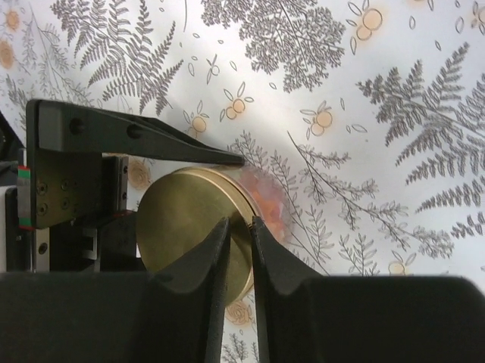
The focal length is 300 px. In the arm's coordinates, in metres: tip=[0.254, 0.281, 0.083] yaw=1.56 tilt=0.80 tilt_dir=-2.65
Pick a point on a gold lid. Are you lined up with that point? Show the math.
Gold lid: pixel (183, 206)
Spot straight below the gripper: (240, 223)
Error right in the image ≈ -0.035 m
Error up in the image ≈ 0.005 m
Image right, in the arm's axes = (cos(yaw), sin(yaw)) = (cos(1.56), sin(1.56)) = (0.011, 1.000)
Image up, in the arm's axes = (-sin(yaw), cos(yaw)) = (-1.000, 0.011)
Move = error right × image right + error up × image up = -0.035 × (0.011, 1.000) + 0.005 × (-1.000, 0.011) = (-0.005, -0.035) m
Goal = tip + move = (0.254, 0.281) + (-0.005, -0.035) = (0.249, 0.246) m
Length of the move = √((-0.005)² + (-0.035)²) = 0.035 m
Lined up (within 0.02 m)? 0.035 ≥ 0.02, so no
